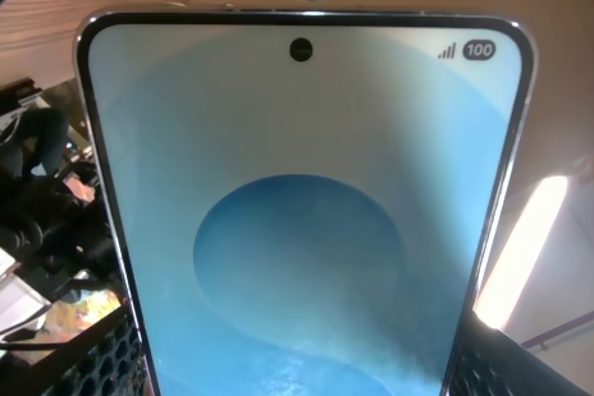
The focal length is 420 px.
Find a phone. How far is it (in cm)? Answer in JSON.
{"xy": [304, 132], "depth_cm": 7.0}
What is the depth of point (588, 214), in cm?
247.1
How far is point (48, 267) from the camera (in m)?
0.441
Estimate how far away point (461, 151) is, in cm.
7.0
